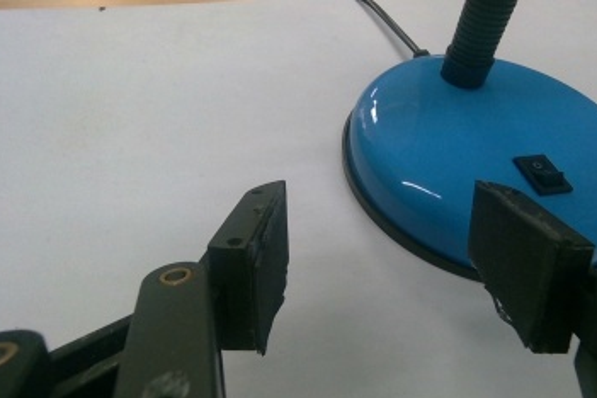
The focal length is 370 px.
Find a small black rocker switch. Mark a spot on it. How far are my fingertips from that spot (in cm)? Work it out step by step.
Where the fingertips would meet: pixel (374, 210), depth ≈ 11.2 cm
Small black rocker switch: pixel (541, 172), depth ≈ 14.9 cm
Forward = object depth − fingertip depth = 14.9 − 11.2 = 3.7 cm
Right of the fingertips ≈ 7.1 cm
Down from the fingertips ≈ -1.5 cm
Total distance = √(forward² + right² + down²) = √(3.7² + 7.1² + (-1.5)²) = 8.1 cm
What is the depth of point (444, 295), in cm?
14.1
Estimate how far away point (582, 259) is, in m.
0.07
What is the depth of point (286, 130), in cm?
19.4
